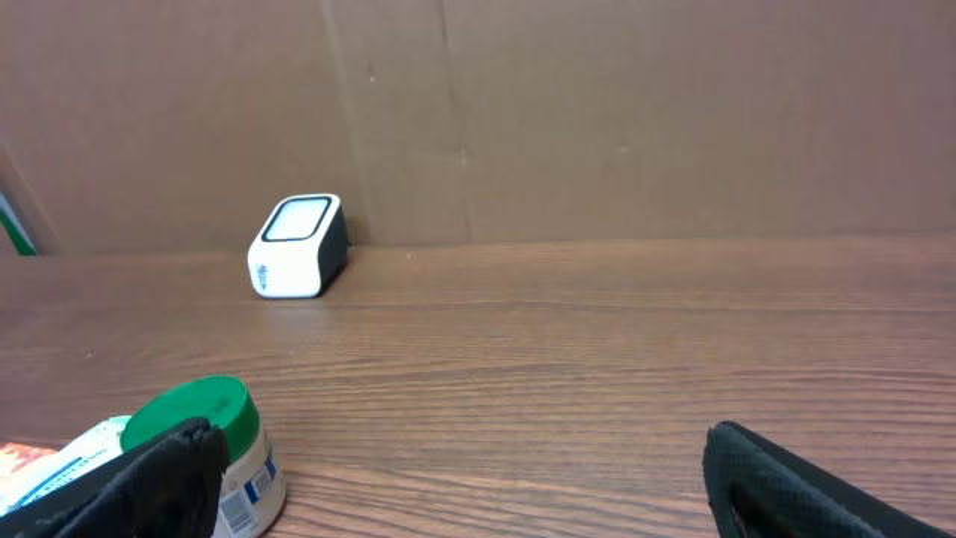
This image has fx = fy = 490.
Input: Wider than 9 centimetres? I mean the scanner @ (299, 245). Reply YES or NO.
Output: YES.
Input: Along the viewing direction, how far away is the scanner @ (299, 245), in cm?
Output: 55.2 centimetres.
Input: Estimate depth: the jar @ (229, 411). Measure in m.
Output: 0.264 metres.
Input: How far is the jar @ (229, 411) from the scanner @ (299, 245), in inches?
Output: 12.3 inches.
